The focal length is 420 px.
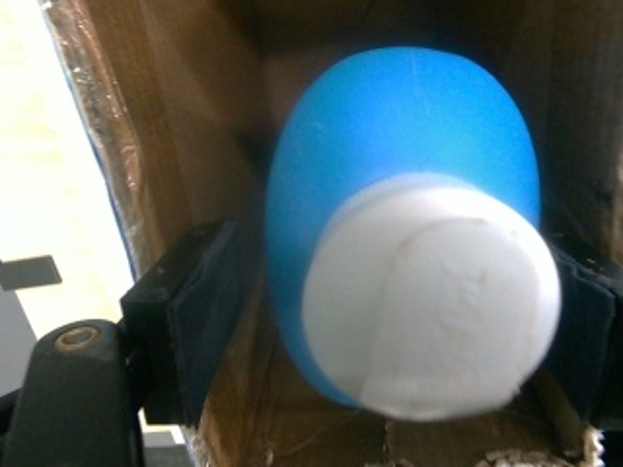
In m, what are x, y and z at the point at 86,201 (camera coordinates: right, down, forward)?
(-0.139, -0.020, 0.269)

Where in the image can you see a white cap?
(431, 296)

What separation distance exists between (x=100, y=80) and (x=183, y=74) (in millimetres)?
41

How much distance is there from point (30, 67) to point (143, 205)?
22.2cm

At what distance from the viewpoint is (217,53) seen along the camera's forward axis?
149mm

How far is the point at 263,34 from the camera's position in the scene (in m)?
0.222

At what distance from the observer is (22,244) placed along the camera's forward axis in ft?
0.969

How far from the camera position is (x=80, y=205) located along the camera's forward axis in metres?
0.278

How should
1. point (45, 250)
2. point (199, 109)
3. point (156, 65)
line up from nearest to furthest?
1. point (156, 65)
2. point (199, 109)
3. point (45, 250)

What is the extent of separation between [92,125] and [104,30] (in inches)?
0.70

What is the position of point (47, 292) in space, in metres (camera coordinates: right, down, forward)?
(-0.186, 0.042, 0.308)

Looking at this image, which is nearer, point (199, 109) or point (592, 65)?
point (592, 65)

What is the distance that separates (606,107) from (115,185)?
97mm

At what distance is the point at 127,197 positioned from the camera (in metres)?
0.085

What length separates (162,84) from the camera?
10.2 cm

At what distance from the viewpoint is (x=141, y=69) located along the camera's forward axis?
0.303ft

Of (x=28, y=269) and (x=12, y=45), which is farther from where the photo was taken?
(x=28, y=269)

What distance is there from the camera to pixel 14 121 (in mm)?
264
